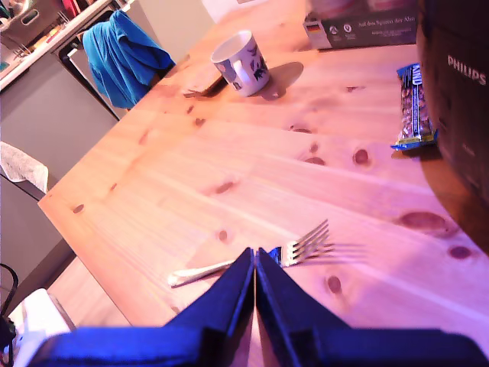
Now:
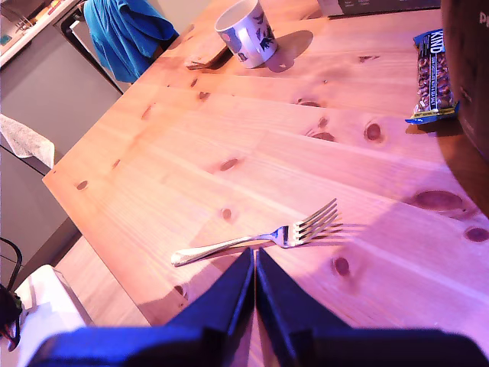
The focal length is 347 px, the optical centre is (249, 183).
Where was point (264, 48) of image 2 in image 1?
[258, 78]
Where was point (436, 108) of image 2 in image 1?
[419, 136]
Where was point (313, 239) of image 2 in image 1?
[307, 259]
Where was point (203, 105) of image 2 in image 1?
[199, 130]
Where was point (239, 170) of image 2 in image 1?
[234, 193]
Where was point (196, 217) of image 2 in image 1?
[193, 239]
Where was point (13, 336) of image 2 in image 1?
[6, 361]
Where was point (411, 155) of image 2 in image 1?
[397, 178]
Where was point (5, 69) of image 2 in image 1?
[3, 94]
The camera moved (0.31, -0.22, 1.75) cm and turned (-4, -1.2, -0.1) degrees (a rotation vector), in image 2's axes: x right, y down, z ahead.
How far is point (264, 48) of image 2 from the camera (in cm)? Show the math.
Same point in image 1: (258, 78)
Lens distortion: small
With the camera's turn undone = (258, 78) rotated by (4, 1.2, 0.1) degrees = (266, 51)
Disparity in y = 51 − 48 = 3 px, too small to triangulate
Depth ≈ 58.0 cm
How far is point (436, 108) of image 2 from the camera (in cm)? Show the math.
Same point in image 1: (419, 136)
Lens distortion: small
With the camera's turn undone = (419, 136) rotated by (4, 1.2, 0.1) degrees = (430, 111)
Disparity in x = 430 − 436 = -6 px, too small to triangulate
Depth ≈ 33.7 cm
